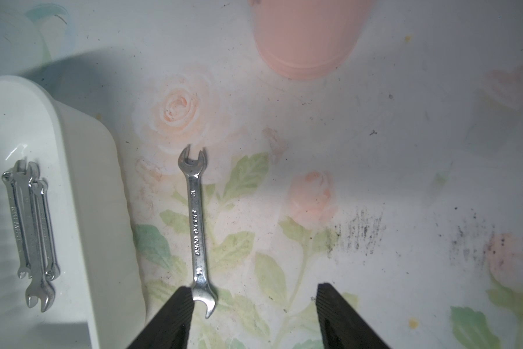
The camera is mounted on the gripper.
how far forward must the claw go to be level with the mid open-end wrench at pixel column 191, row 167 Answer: It's 4.3 in.
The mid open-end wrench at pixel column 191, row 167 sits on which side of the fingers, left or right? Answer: Going by the photo, left.
